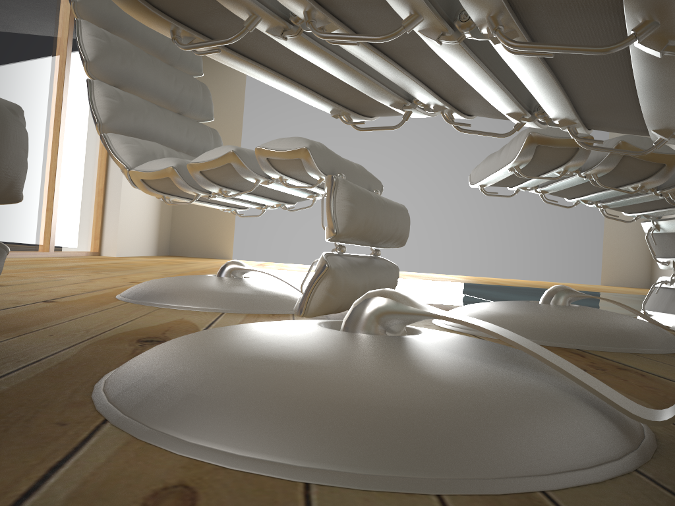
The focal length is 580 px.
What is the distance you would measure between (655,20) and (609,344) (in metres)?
0.87

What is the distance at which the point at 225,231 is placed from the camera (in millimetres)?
6912

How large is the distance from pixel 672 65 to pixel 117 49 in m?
1.35

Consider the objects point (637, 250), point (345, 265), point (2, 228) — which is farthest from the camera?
point (637, 250)

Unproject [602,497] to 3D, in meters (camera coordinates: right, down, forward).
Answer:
(0.17, 0.17, 0.37)

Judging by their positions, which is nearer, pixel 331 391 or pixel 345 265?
pixel 331 391

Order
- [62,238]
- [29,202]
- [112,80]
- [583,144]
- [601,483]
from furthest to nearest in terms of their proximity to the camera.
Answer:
[62,238], [29,202], [112,80], [583,144], [601,483]

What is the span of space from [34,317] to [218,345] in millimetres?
609

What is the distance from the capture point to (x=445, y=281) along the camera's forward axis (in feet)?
15.2

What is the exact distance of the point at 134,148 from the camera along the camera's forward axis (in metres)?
1.36

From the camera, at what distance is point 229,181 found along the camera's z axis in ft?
4.35

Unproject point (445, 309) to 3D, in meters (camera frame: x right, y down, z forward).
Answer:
(0.33, 0.23, 1.77)

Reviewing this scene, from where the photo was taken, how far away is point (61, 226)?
156 inches

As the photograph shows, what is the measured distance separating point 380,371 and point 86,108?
171 inches

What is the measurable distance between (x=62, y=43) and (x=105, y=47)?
2.73 m

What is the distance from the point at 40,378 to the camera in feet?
1.89

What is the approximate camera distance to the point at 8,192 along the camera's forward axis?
683mm

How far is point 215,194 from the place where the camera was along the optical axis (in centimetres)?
139

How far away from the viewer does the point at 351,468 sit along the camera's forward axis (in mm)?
370

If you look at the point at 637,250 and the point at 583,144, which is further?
the point at 637,250

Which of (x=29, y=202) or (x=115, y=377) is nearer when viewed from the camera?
(x=115, y=377)

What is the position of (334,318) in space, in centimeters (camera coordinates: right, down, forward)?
(-1, 19, 131)

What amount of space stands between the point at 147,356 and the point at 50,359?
176mm
